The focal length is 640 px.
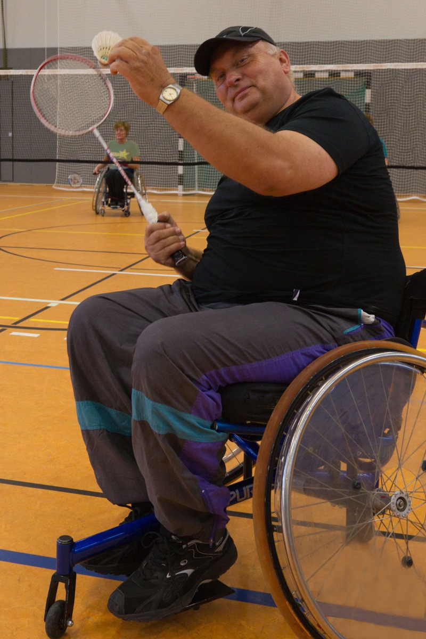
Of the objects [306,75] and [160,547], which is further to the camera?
[306,75]

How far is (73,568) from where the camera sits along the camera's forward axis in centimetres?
157

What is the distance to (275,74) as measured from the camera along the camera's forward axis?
5.34 ft

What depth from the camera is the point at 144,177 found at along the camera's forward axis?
1236 centimetres

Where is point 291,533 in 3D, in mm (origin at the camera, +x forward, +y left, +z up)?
(1112, -135, -370)

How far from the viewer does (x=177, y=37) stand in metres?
11.3

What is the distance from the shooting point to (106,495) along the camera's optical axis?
4.94ft

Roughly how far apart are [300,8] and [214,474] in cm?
1094

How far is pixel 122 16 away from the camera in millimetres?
11141

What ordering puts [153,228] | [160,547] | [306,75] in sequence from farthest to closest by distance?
[306,75], [153,228], [160,547]

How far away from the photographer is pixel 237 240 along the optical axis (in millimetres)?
1533

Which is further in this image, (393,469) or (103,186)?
(103,186)

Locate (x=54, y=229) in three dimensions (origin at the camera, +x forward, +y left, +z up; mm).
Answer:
(7242, 1780, 1008)

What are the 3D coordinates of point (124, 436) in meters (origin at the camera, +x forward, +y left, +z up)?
(1.51, 0.21, -0.28)

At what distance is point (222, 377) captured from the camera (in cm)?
125

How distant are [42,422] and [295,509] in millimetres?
1454

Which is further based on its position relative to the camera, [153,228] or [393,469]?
[153,228]

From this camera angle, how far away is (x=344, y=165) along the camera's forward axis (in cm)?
134

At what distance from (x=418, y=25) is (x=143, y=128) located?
5084mm

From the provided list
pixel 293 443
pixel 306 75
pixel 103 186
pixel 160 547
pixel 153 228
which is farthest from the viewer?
pixel 306 75

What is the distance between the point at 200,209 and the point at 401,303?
27.3 feet

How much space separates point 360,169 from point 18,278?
375cm

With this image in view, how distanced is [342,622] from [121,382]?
672mm
